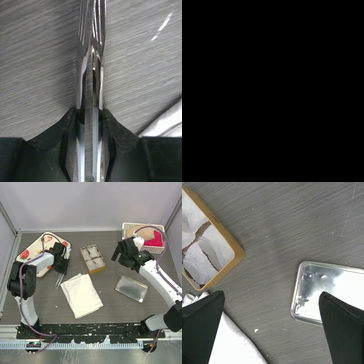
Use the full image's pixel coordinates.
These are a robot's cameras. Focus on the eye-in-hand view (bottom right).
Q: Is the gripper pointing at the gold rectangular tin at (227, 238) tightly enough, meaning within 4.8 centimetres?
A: No
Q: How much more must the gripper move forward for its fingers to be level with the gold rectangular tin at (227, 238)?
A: 16.7 centimetres
